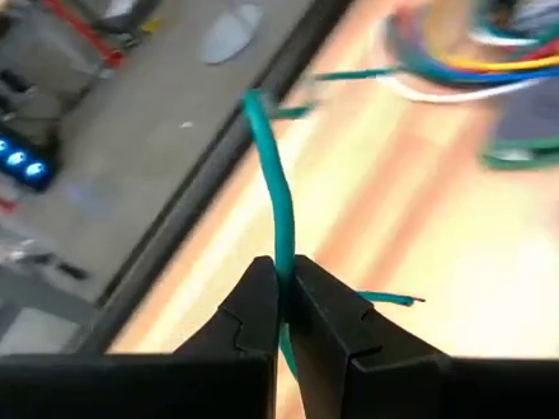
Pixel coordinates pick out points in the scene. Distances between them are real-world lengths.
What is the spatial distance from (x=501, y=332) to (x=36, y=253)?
4.949 feet

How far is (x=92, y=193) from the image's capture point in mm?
2187

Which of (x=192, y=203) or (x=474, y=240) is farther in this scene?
(x=192, y=203)

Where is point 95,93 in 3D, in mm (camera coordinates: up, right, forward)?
(836, -1320, 2833)

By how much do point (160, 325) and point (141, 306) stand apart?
0.039 metres

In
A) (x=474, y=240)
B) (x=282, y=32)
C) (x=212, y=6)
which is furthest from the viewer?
(x=212, y=6)

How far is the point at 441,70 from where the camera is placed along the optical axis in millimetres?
354

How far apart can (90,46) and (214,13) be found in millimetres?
1131

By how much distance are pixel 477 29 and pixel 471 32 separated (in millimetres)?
19

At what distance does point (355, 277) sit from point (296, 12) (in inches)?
77.10

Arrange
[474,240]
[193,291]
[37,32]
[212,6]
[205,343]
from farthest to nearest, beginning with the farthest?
1. [37,32]
2. [212,6]
3. [193,291]
4. [474,240]
5. [205,343]

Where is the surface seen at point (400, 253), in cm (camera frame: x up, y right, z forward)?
(-3.2, 8.7, 31.0)

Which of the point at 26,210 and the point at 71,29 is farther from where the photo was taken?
the point at 71,29

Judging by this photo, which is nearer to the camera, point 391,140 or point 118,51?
point 391,140

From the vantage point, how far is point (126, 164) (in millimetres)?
2143

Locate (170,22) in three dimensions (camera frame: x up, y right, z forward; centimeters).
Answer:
(127.1, -73.9, 272.2)

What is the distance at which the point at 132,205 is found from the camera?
1.937 metres

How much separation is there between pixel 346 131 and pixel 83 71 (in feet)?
10.479

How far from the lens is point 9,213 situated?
8.603ft

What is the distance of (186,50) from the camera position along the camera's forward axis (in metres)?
2.421

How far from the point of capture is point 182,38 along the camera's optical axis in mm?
2515

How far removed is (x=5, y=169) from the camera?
2.382 m

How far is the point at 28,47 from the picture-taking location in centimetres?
282.7
